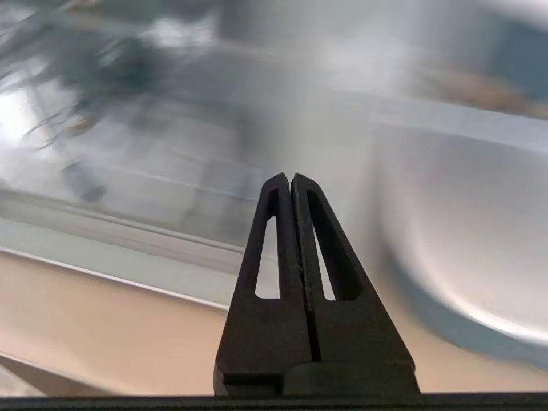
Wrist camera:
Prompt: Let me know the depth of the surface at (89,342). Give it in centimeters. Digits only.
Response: 34.4

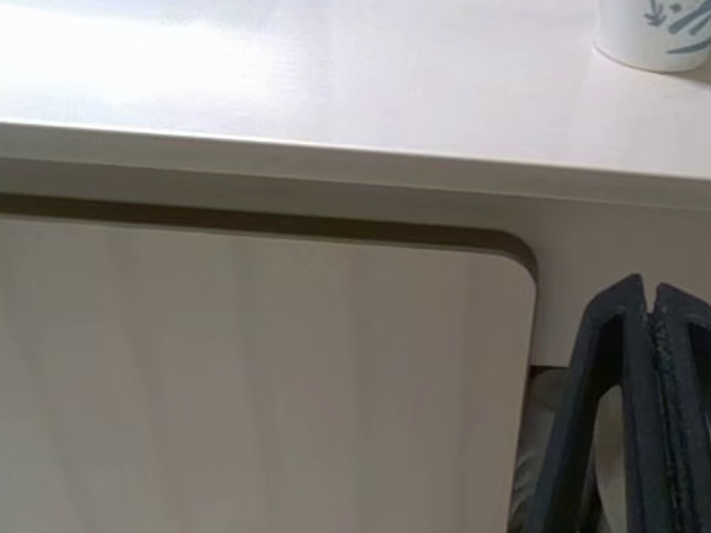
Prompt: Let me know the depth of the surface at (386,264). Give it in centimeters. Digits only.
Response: 37.3

